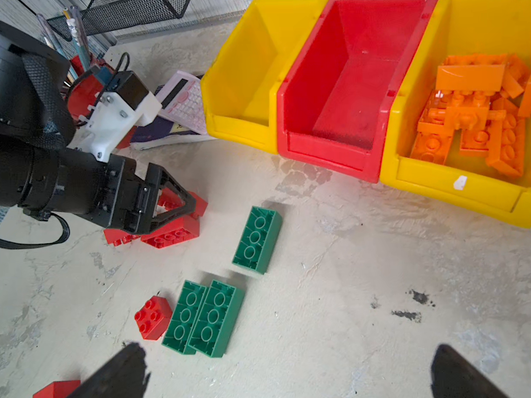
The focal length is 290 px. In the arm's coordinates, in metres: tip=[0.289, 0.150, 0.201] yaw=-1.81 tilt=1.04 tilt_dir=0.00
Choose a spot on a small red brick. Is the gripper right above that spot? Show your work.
Small red brick: at (152, 317)
Where the gripper would land: (368, 374)
Offset right in the picture ≈ -0.223 m
Offset up in the picture ≈ 0.053 m
Picture right, in the arm's axes = (cos(yaw), sin(yaw)) = (cos(-1.81), sin(-1.81)) = (-0.237, -0.972)
Picture up, in the arm's axes = (-sin(yaw), cos(yaw)) = (0.972, -0.237)
Move = offset right × picture right + offset up × picture up = -0.223 × (-0.237, -0.972) + 0.053 × (0.972, -0.237) = (0.104, 0.204) m
New position = tip + move = (0.289, 0.150) + (0.104, 0.204) = (0.393, 0.354) m
Distance to move = √(0.104² + 0.204²) = 0.229 m
Lined up (within 0.02 m)? 0.229 ≥ 0.02, so no
